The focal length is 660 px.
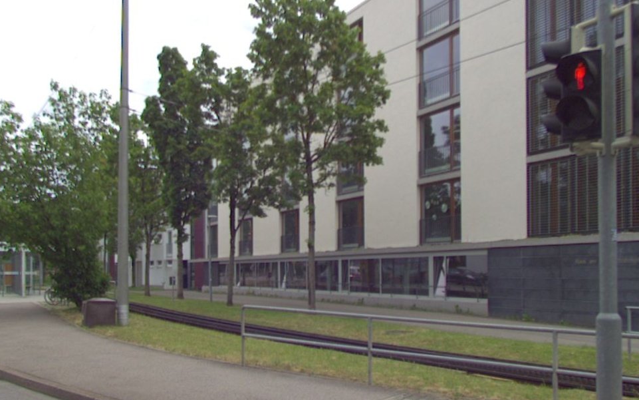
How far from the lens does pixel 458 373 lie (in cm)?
992

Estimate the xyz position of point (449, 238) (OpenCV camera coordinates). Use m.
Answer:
(4.91, 1.47, 25.95)

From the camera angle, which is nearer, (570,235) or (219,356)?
(219,356)

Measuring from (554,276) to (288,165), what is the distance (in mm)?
9437

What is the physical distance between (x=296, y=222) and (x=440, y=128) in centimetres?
1074

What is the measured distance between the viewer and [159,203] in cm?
3651

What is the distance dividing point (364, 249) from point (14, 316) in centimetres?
1457

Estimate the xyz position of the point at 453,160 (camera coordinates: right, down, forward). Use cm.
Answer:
(565, -162, 2939)

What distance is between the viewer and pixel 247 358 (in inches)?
426

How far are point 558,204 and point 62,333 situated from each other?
1523cm

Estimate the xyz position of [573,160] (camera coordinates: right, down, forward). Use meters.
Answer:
(7.54, -1.11, 21.02)

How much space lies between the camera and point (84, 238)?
64.7ft

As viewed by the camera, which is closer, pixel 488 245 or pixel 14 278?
pixel 488 245

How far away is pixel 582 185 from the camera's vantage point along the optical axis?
20775 millimetres

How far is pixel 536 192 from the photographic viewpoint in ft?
74.2

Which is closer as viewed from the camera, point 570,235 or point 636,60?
point 636,60

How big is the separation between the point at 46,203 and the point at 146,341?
330 inches

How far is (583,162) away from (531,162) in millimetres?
2009

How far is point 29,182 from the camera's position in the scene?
786 inches

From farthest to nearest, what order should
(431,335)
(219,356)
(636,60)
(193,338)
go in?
1. (431,335)
2. (193,338)
3. (219,356)
4. (636,60)

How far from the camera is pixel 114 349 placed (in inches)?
472

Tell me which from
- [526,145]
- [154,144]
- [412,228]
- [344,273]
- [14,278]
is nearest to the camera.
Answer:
[526,145]

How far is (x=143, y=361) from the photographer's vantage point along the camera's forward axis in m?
10.5
